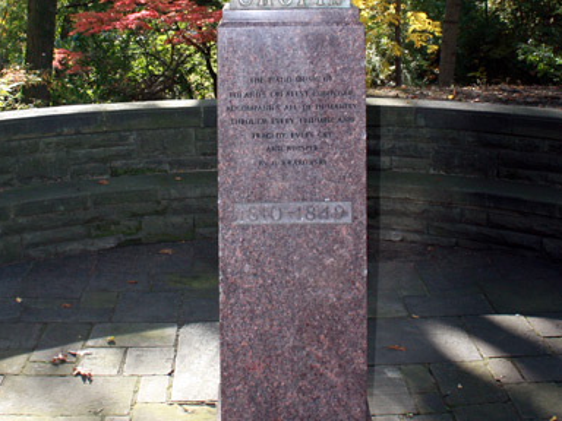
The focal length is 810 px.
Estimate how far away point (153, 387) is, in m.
4.88
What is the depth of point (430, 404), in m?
4.73
